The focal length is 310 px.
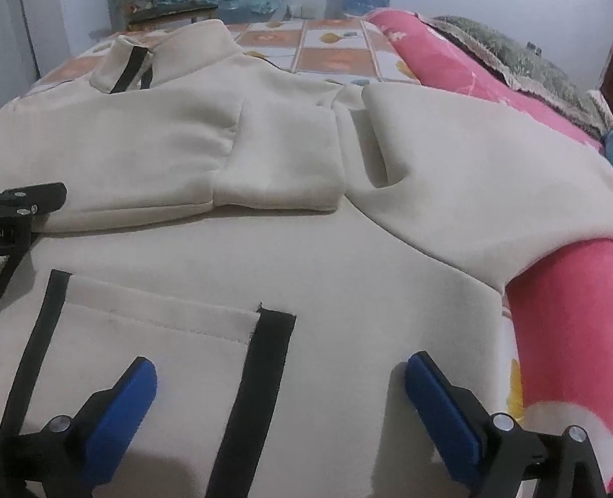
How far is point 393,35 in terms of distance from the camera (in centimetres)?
44.1

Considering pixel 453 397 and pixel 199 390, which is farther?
pixel 199 390

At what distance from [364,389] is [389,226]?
77 mm

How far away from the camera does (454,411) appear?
0.074m

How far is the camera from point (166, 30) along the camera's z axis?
0.449 m

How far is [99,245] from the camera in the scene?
0.443 ft

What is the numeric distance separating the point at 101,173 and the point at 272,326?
5.49 inches

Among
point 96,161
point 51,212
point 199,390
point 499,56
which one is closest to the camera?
point 199,390

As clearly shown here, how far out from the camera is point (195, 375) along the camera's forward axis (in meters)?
0.106

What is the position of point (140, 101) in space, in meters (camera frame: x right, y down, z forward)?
(-0.131, -0.124, 0.207)

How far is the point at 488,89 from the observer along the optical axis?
289 millimetres

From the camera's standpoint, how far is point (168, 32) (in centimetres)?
43.6

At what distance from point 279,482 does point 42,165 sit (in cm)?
24.4

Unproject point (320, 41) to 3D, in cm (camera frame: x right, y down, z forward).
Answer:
(2.8, -31.1, 38.9)

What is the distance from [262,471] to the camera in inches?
3.44

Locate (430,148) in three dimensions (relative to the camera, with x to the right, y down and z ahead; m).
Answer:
(0.078, -0.063, 0.176)

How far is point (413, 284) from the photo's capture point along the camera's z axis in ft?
0.438

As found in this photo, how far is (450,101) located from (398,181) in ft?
0.392

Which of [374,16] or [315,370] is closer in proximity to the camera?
[315,370]

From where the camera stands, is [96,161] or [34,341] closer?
[34,341]

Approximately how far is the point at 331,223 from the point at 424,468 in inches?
4.58

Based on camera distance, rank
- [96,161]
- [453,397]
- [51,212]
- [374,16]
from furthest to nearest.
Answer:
[374,16]
[96,161]
[51,212]
[453,397]

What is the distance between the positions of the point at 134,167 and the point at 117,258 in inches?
2.39
